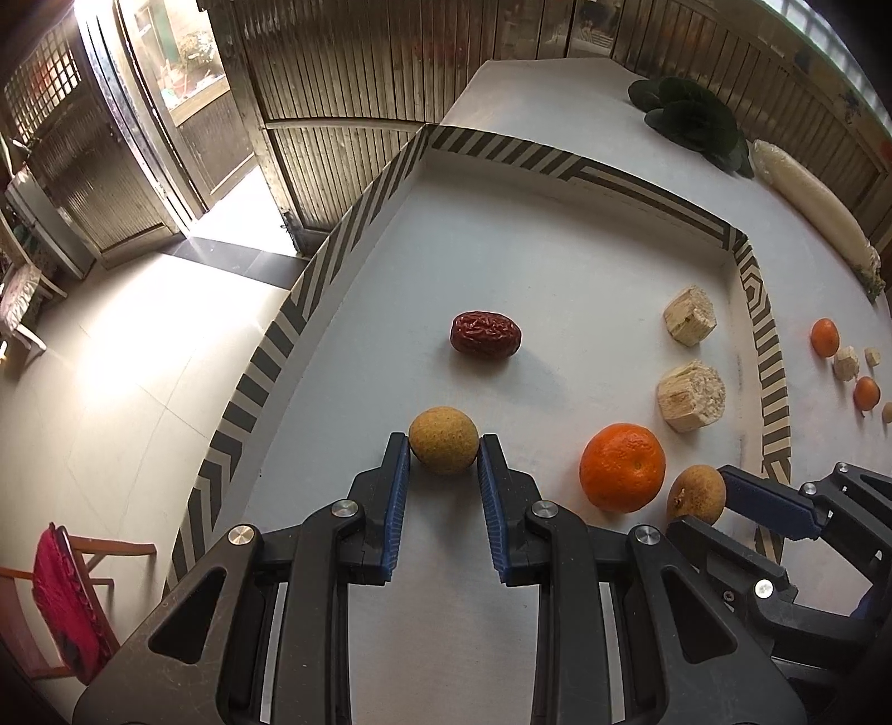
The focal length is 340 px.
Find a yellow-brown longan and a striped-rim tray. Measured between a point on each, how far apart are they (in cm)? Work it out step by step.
Yellow-brown longan: at (444, 440), depth ≈ 11.2 cm
Striped-rim tray: at (357, 222), depth ≈ 14.6 cm
Gap in the image plane ≈ 9.9 cm
Depth gap = 14.6 - 11.2 = 3.4 cm
Straight-line distance = sqrt(gap in the image plane^2 + depth gap^2) = sqrt(9.9^2 + 3.4^2) = 10.5 cm
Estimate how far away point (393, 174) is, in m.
0.162
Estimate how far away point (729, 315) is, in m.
0.161
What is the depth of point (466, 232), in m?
0.178
